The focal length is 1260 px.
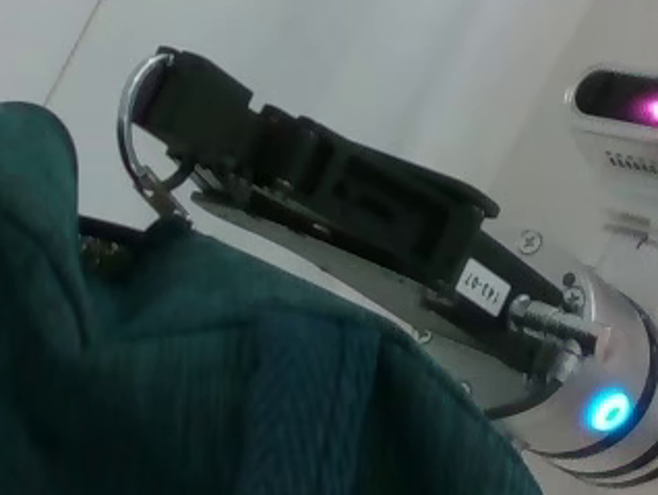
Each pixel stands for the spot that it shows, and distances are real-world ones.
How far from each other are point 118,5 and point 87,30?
0.03 m

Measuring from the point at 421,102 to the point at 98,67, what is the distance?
0.59 meters

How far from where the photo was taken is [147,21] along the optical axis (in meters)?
0.76

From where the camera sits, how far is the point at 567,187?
1656mm

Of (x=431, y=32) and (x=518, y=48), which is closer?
(x=431, y=32)

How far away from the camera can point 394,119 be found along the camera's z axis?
4.042ft

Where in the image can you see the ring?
(137, 121)

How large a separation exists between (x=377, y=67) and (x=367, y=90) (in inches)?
0.90

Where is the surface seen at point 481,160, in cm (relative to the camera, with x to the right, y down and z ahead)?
(18.8, -10.9, 158.3)

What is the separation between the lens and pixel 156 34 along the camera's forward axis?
0.77 metres

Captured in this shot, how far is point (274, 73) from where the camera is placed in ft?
3.12

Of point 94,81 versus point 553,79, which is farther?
point 553,79

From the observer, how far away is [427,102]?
1295 millimetres

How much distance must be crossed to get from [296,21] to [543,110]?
0.79 meters

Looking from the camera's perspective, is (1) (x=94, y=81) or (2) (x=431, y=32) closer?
(1) (x=94, y=81)

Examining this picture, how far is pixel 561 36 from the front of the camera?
1.64m

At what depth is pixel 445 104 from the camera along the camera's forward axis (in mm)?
1354

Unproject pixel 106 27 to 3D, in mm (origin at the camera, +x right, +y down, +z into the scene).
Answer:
(-129, -128, 723)
